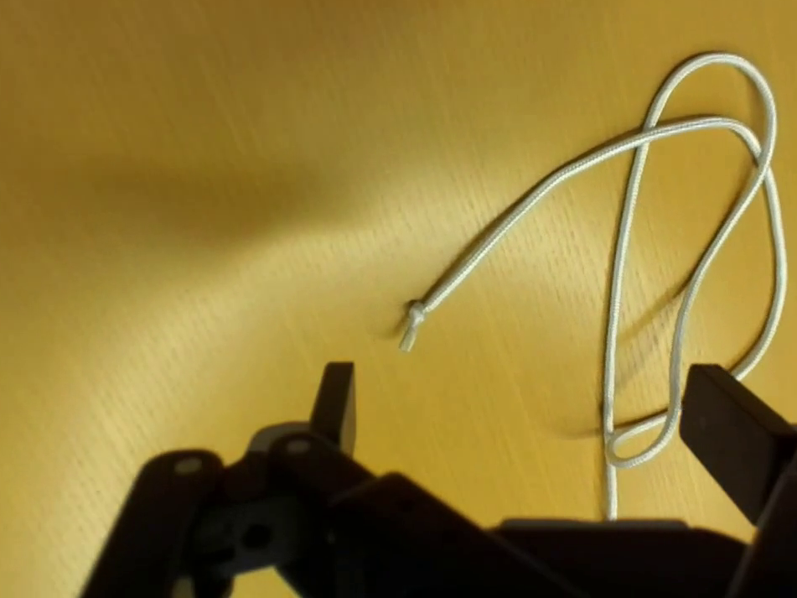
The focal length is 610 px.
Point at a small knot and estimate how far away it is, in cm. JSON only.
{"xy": [416, 314], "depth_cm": 34.5}
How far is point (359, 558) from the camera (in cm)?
9.3
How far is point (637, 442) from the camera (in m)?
0.42
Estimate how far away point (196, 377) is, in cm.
32.7
